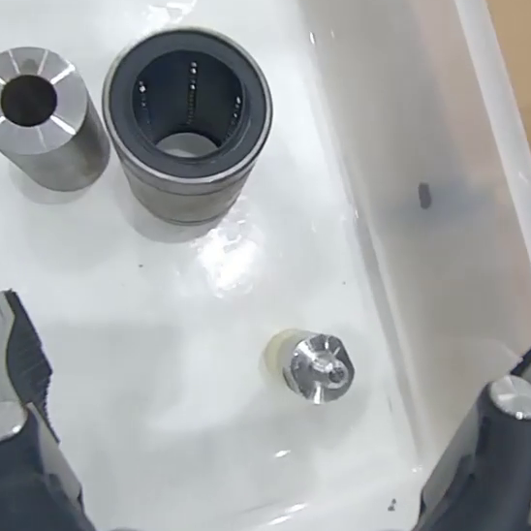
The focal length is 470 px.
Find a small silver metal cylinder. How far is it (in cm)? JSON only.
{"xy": [29, 104], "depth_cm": 16.0}
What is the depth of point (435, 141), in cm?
15.8
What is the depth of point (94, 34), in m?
0.211
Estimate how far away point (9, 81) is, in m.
0.154
